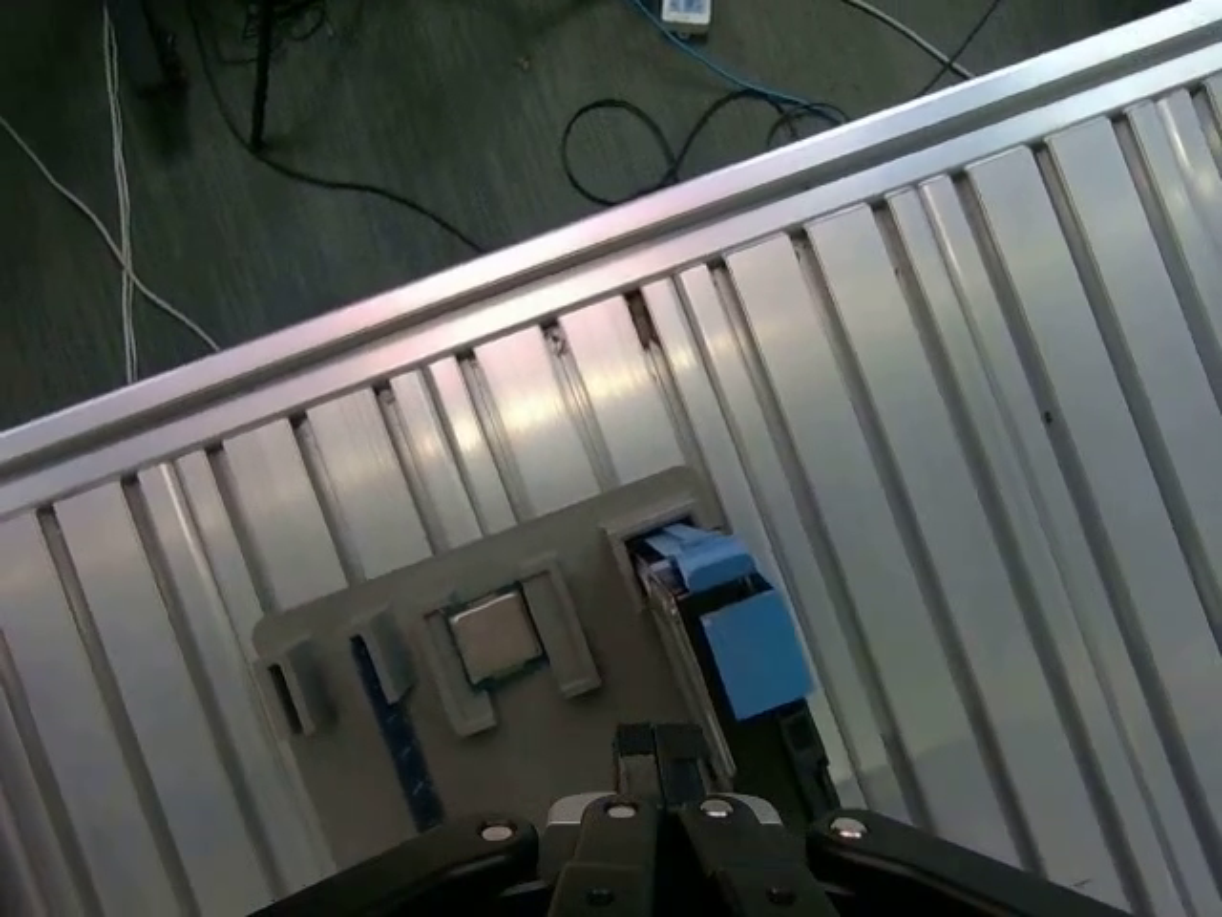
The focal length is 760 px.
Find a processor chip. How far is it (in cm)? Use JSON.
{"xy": [491, 637], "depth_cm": 31.8}
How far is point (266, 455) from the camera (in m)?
0.337
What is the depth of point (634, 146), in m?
1.192
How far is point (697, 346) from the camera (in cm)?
34.4
